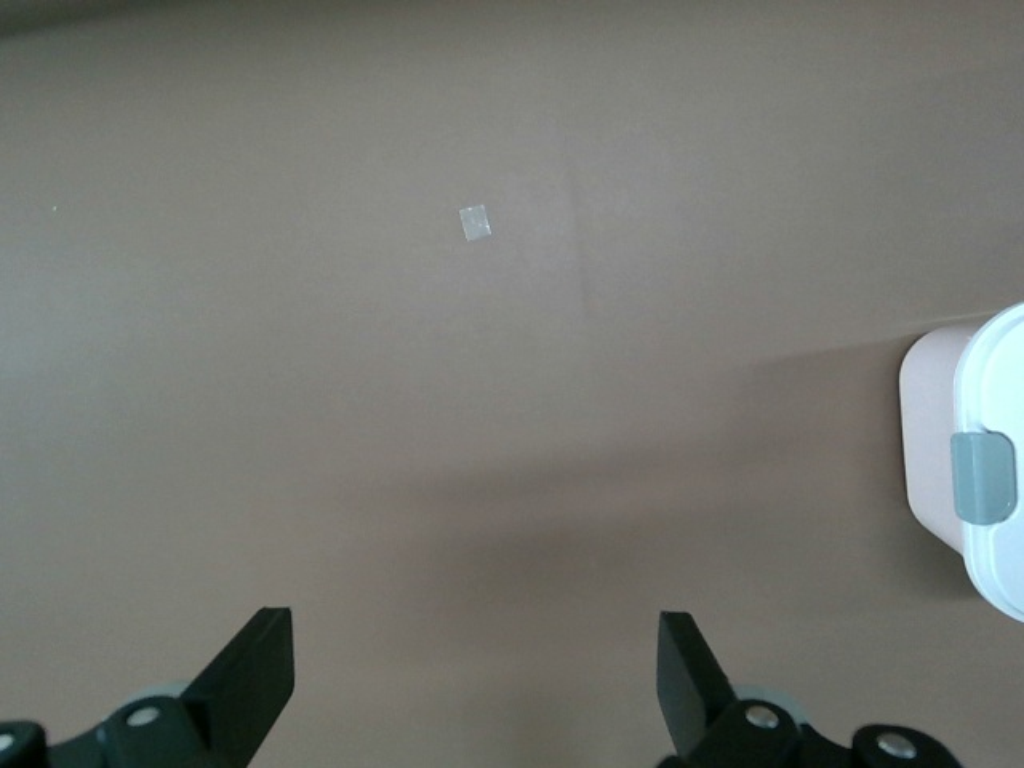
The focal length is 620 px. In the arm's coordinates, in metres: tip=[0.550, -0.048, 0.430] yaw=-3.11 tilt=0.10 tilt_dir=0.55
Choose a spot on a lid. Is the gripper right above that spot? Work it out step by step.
Lid: pixel (989, 372)
Going straight down, the gripper lands at: (543, 399)
Error right in the picture ≈ 0.300 m
Error up in the picture ≈ 0.036 m
Picture right, in the arm's axes = (cos(yaw), sin(yaw)) = (cos(-3.11), sin(-3.11)) = (-1.000, -0.032)
Picture up, in the arm's axes = (-sin(yaw), cos(yaw)) = (0.032, -1.000)
Move = error right × picture right + error up × picture up = 0.300 × (-1.000, -0.032) + 0.036 × (0.032, -1.000) = (-0.299, -0.046) m
Goal = tip + move = (0.550, -0.048) + (-0.299, -0.046) = (0.251, -0.094) m
Distance to move = √((-0.299)² + (-0.046)²) = 0.303 m
Lined up (within 0.02 m)? 0.303 ≥ 0.02, so no
